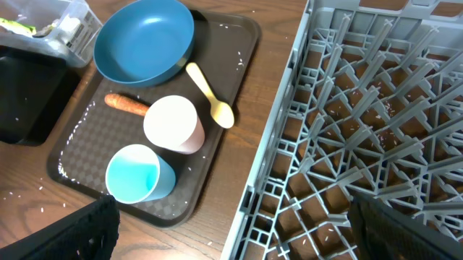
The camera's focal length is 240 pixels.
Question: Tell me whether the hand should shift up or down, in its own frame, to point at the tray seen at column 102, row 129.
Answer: Down.

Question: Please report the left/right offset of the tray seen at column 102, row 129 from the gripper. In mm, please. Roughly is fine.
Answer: Left by 240 millimetres.

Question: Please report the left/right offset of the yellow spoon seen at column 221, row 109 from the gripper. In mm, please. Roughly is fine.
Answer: Left by 16 millimetres.

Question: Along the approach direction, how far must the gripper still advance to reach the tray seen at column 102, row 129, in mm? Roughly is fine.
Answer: 325 millimetres.

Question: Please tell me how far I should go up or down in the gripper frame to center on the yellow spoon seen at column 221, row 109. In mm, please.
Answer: Down by 61 millimetres.

